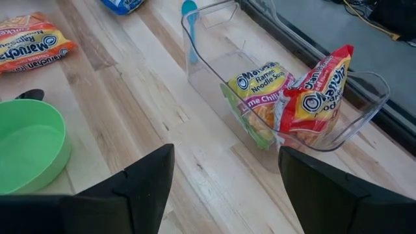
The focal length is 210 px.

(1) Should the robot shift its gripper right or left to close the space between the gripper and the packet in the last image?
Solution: left
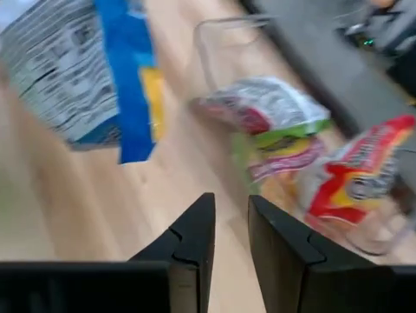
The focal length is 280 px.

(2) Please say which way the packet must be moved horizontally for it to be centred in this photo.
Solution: right
